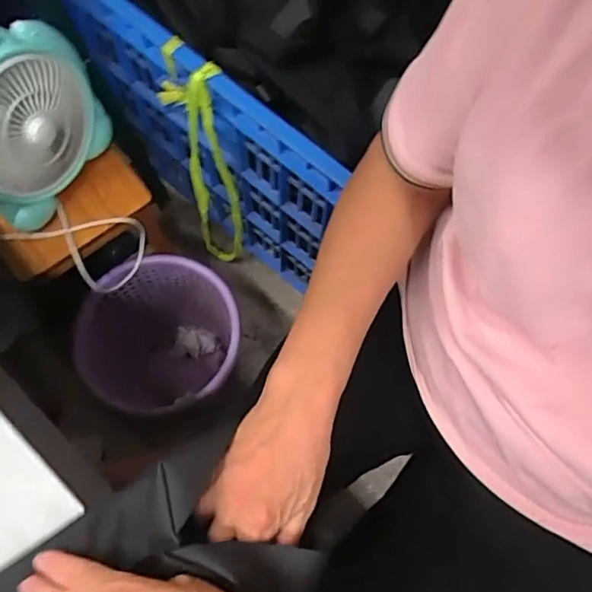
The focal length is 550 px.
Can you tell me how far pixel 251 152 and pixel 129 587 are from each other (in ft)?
2.044

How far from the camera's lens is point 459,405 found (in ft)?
1.450

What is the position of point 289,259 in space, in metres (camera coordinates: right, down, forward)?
(-0.012, -0.069, 1.056)

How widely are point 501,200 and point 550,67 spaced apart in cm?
7.0

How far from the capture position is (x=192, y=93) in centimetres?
71.1

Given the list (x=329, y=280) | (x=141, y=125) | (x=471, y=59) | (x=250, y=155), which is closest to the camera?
(x=471, y=59)

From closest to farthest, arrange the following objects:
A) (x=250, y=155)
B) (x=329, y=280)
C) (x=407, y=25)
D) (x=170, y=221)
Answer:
(x=329, y=280) → (x=407, y=25) → (x=250, y=155) → (x=170, y=221)

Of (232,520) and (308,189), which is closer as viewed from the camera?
(232,520)

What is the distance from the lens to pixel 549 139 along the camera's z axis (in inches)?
10.21

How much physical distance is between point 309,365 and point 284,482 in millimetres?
82

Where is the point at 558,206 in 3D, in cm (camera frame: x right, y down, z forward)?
(12.9, -4.4, 27.1)

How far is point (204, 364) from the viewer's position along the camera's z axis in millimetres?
1165

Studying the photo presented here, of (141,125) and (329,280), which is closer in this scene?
(329,280)

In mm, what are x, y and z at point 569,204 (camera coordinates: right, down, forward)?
(133, -44, 266)

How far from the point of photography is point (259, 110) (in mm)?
692

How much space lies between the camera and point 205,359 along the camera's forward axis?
1.166 metres

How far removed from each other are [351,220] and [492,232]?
136mm

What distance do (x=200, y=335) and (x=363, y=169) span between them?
2.588ft

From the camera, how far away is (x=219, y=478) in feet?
1.249

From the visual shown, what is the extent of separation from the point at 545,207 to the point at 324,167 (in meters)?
0.428

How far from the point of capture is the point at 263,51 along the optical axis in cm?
70.5

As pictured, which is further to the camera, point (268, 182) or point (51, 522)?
point (268, 182)

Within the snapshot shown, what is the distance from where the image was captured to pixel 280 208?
2.906 feet
